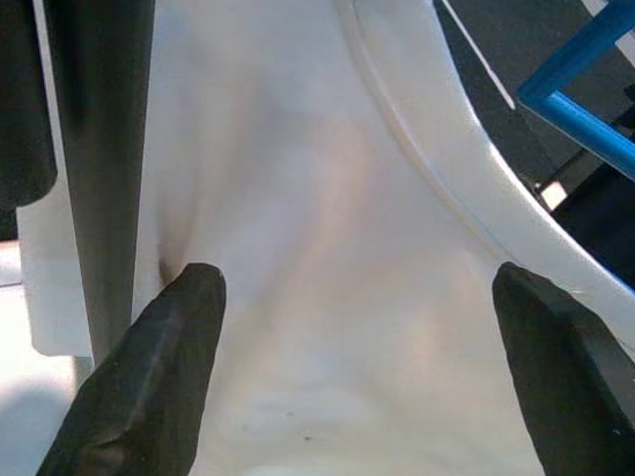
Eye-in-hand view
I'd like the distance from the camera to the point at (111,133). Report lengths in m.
0.090
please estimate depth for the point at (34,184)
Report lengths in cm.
8.6
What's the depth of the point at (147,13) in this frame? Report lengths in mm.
77
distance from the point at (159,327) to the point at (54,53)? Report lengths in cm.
4.8
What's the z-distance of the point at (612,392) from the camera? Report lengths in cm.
6.6
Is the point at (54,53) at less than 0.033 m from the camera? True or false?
False.
